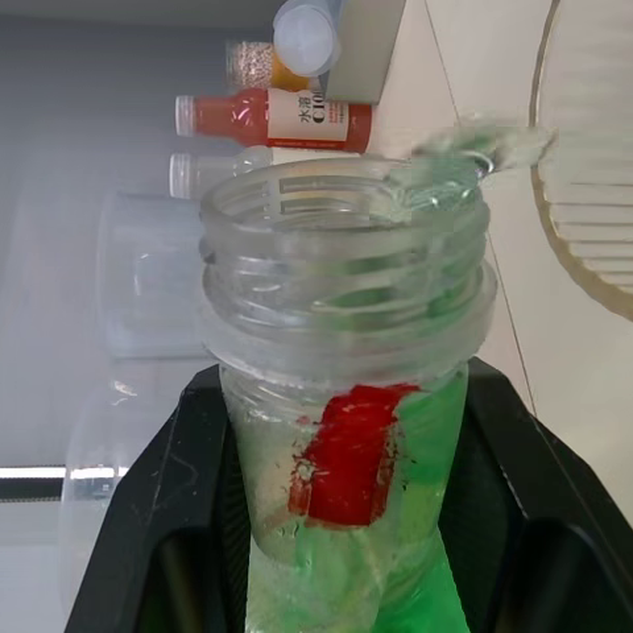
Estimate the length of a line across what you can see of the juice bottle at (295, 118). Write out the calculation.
Real size ≈ 19.3 cm
Opposite edges: (175, 111), (370, 123)
Size in pixels = sqrt((370 - 175)^2 + (123 - 111)^2) = 195 px
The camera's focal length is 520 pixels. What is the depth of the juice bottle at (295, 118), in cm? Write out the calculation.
Distance = focal length * real size / size in pixels = 520 * 19.3 / 195 = 51.5 cm
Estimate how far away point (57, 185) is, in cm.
83.3
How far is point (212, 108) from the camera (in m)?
0.51
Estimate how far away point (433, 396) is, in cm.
6.2
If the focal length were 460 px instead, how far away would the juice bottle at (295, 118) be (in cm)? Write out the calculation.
Distance = focal length * real size / size in pixels = 460 * 19.3 / 195 = 45.5 cm
